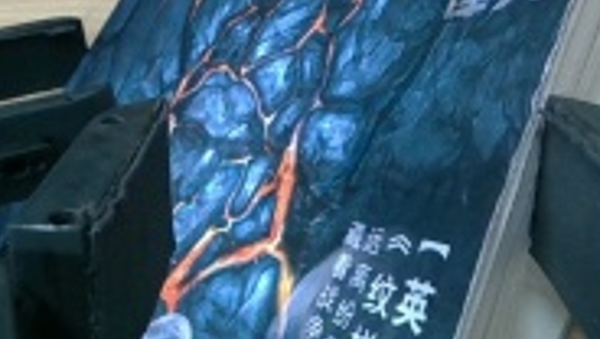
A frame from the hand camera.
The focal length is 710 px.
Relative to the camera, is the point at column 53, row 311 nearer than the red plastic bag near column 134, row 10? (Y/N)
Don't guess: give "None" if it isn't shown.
None
